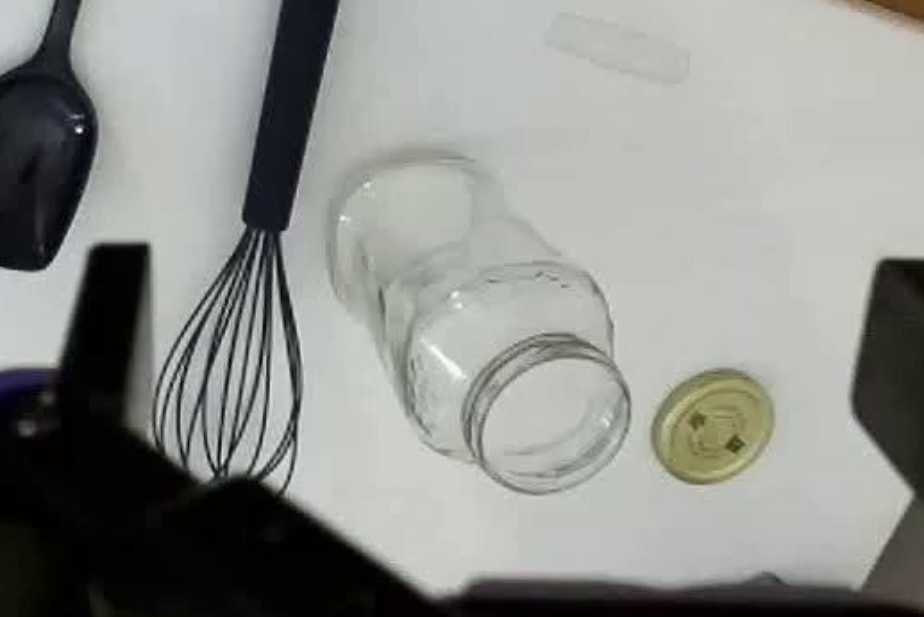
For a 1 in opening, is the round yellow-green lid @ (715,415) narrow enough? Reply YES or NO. NO
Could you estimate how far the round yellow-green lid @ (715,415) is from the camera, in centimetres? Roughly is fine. 70
